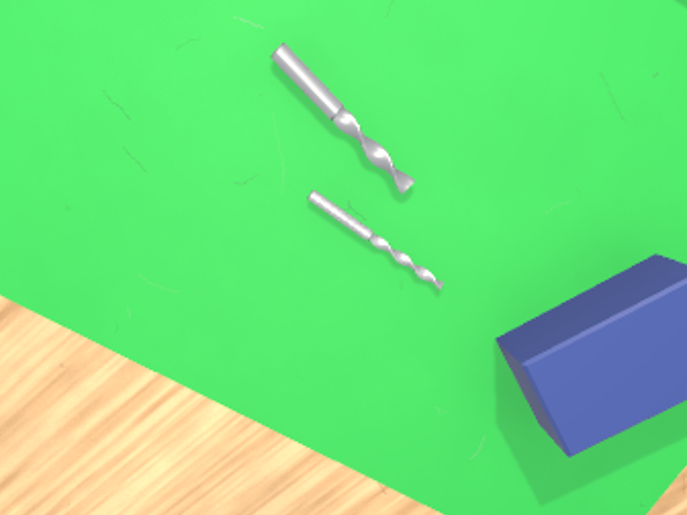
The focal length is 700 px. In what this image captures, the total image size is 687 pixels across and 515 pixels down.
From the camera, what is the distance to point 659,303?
27.3 centimetres

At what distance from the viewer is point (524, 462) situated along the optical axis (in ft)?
1.050

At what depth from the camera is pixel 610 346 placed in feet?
0.902

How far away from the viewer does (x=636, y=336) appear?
27.5 cm

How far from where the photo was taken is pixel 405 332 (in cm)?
30.2

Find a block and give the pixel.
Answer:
(620, 352)

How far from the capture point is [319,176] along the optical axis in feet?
0.939
